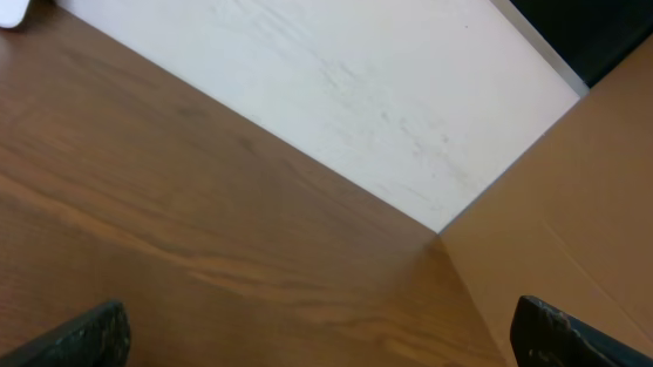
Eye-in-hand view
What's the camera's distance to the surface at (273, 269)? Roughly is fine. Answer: 0.37 m
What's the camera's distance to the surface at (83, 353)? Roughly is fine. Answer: 0.08 m
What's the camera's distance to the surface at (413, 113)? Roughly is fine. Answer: 0.62 m
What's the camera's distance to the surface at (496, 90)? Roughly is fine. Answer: 0.62 m
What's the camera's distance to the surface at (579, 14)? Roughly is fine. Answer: 0.57 m
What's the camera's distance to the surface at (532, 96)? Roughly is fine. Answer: 0.64 m
